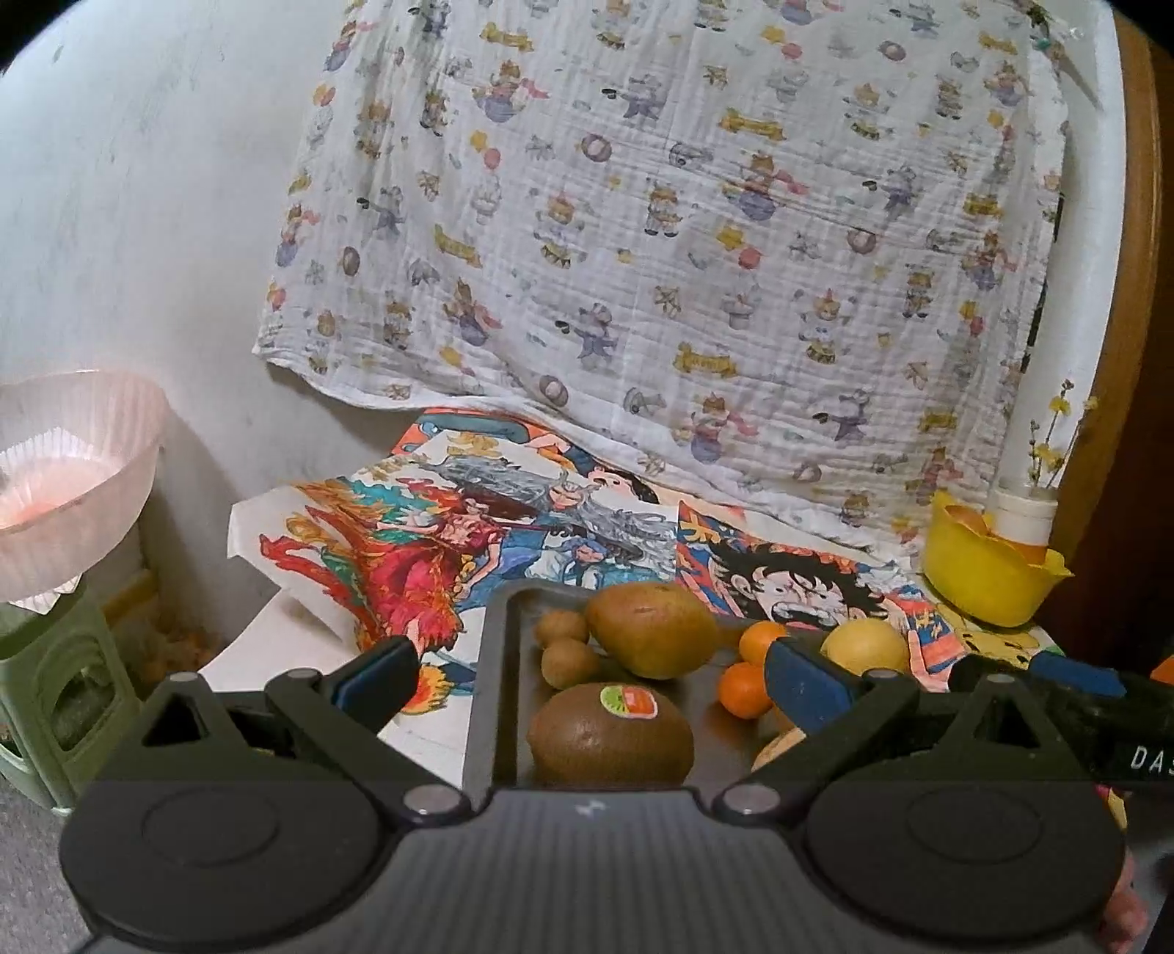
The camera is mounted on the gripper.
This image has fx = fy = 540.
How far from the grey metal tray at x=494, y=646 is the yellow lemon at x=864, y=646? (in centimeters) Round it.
My estimate is 24 centimeters.

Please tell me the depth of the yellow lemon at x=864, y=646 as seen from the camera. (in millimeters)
Estimated at 319 millimeters.

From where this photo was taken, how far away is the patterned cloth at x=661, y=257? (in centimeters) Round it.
Around 54 centimeters.

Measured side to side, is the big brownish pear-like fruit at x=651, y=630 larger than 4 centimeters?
yes

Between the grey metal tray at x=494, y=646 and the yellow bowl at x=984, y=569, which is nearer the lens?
It looks like the grey metal tray is nearer.

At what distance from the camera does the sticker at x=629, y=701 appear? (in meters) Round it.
The camera is 0.19 meters from the sticker at x=629, y=701.

